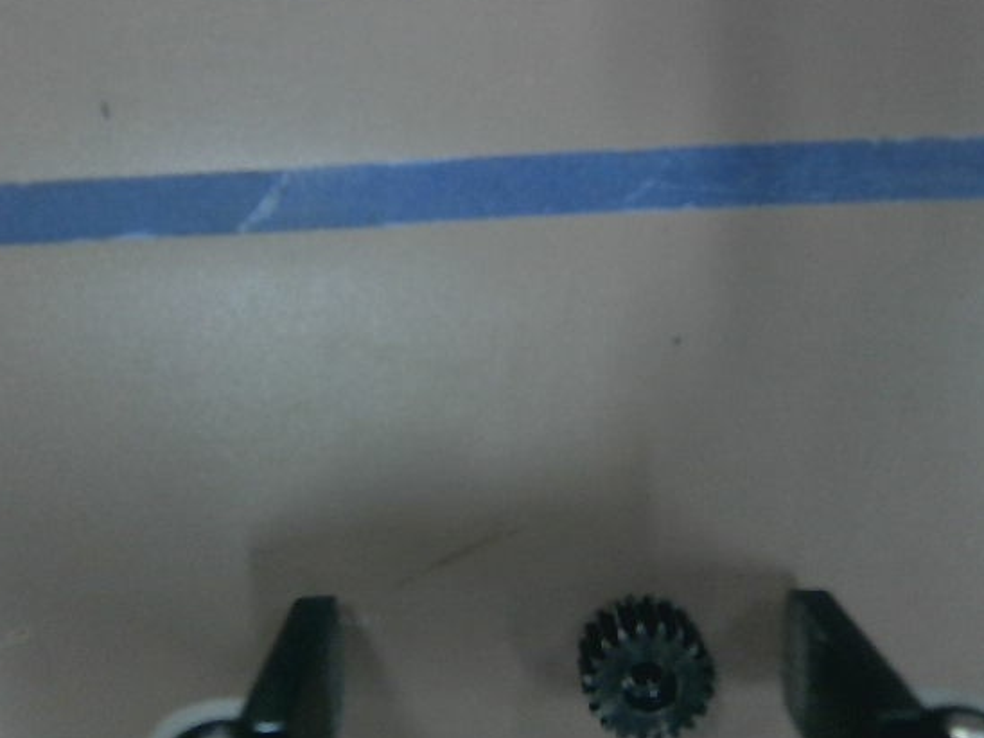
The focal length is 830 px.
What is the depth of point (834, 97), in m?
0.142
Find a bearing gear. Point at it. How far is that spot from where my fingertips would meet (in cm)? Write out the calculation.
Where the fingertips would meet: pixel (557, 619), depth ≈ 16.0 cm
Bearing gear: pixel (647, 672), depth ≈ 14.8 cm
Ahead = object depth - fingertip depth = 14.8 - 16.0 = -1.2 cm
Right of the fingertips ≈ 1.5 cm
Down from the fingertips ≈ 0.5 cm
Total distance = √(ahead² + right² + down²) = √((-1.2)² + 1.5² + 0.5²) = 2.0 cm
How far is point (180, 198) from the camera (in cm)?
14.3
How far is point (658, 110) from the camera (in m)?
0.142
